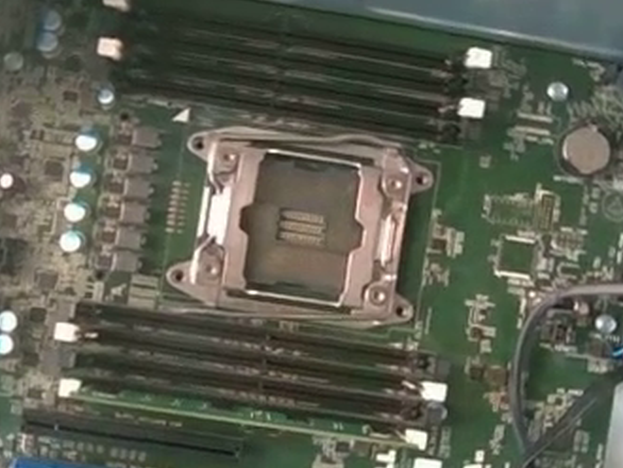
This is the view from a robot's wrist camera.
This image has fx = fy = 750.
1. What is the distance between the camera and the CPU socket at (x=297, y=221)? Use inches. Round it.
Approx. 12 in.
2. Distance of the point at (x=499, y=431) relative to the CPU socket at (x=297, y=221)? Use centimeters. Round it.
Approx. 12 cm.
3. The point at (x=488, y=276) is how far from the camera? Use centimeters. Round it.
Approx. 32 cm.
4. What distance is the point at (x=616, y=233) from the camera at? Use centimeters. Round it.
Approx. 33 cm.
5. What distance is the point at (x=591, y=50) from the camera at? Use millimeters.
Approx. 323 mm.
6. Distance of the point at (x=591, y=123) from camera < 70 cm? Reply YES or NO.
YES.
